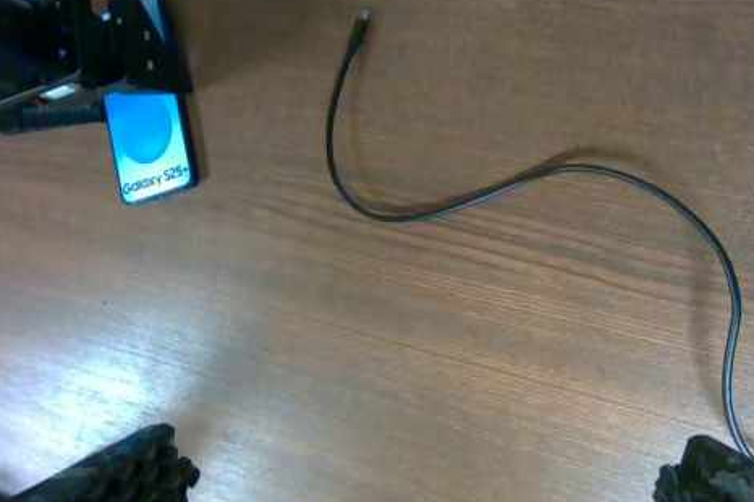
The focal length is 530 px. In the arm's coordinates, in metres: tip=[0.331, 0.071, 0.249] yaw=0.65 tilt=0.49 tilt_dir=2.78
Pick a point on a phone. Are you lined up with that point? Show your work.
Phone: pixel (148, 115)
Where the gripper would land: (542, 313)
Gap right in the picture ~ -0.303 m
Gap up in the picture ~ 0.148 m
Picture right, in the arm's axes = (cos(yaw), sin(yaw)) = (cos(0.65), sin(0.65)) = (0.796, 0.605)
Picture up, in the arm's axes = (-sin(yaw), cos(yaw)) = (-0.605, 0.796)
Move = gap right * picture right + gap up * picture up = -0.303 * (0.796, 0.605) + 0.148 * (-0.605, 0.796) = (-0.331, -0.066) m
Target = tip + move = (0.331, 0.071) + (-0.331, -0.066) = (0.000, 0.005) m
Length of the move = sqrt((-0.331)**2 + (-0.066)**2) = 0.338 m
Lined up (within 0.02 m)? 0.338 >= 0.02, so no
